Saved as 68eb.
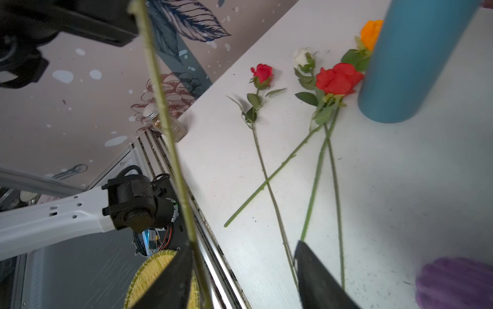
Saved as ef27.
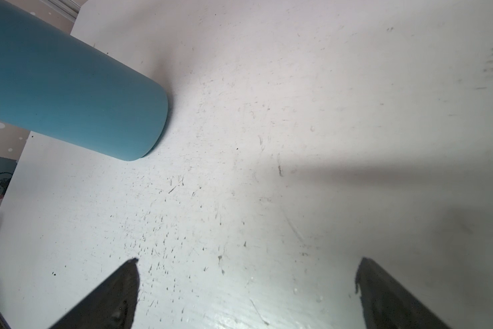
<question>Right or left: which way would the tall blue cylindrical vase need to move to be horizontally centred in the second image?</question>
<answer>Right</answer>
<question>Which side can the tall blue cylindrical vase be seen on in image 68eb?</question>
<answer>Right</answer>
